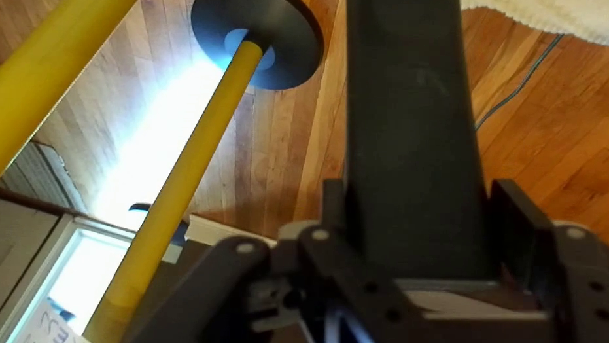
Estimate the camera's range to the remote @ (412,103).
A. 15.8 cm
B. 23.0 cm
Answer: A. 15.8 cm
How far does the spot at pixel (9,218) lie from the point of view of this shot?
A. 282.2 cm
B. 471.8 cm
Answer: A. 282.2 cm
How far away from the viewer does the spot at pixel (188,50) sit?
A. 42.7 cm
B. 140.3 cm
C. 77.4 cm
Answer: B. 140.3 cm
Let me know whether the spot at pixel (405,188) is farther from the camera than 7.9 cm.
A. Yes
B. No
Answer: A. Yes
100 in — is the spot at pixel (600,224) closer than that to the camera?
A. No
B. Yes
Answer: B. Yes
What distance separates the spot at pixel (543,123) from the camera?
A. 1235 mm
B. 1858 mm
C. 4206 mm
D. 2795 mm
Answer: A. 1235 mm
